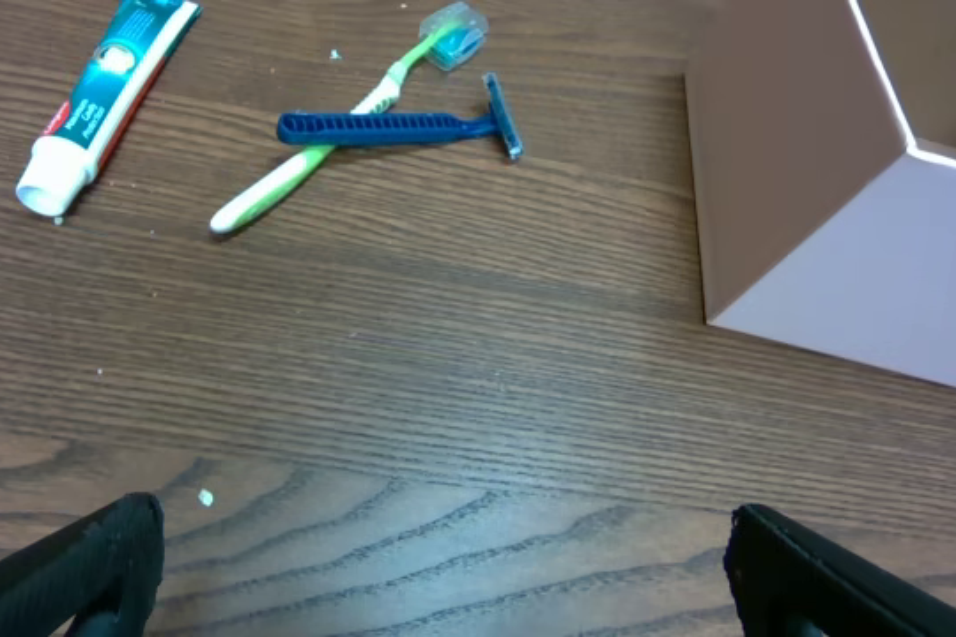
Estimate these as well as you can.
* **the box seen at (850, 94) sideways correction (cm; count left as positive):** -14.0
* **gripper advance to level with the box (cm):** 14.2
* **Aim at the box image vertical direction:** up
